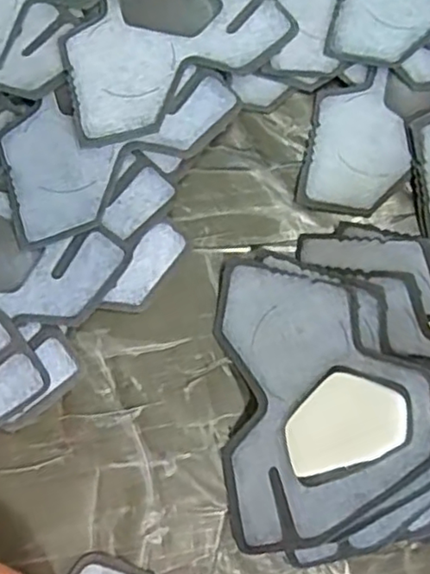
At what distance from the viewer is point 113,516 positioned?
0.937 ft

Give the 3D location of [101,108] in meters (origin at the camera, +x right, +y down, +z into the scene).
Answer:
(-0.057, -0.090, 0.300)

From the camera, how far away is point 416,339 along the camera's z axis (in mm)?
269

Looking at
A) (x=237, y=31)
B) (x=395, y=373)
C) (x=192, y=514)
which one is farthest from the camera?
(x=237, y=31)

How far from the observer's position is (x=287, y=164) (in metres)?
0.32

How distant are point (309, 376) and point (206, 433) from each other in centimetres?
5.8

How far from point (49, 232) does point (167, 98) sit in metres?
0.09

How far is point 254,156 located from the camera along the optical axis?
0.32 m

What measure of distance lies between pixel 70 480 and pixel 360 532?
0.13m

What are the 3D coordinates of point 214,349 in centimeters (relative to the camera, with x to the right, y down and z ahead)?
(0.0, 3.1, 30.4)

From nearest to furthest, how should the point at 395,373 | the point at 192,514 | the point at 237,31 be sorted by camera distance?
1. the point at 395,373
2. the point at 192,514
3. the point at 237,31

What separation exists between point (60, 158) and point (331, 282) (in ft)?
0.48

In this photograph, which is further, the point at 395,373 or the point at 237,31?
the point at 237,31

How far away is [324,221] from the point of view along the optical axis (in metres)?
0.32

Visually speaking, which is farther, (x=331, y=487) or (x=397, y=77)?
(x=397, y=77)

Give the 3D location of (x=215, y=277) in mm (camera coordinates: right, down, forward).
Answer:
(0, -5, 309)

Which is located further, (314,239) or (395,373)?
(314,239)

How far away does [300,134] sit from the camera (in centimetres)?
32.2

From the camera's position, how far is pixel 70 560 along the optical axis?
28.0 centimetres

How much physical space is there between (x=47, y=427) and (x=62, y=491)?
30 mm

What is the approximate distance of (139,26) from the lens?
1.029ft

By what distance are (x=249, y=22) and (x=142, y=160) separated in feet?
0.32

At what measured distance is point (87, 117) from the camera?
11.73 inches
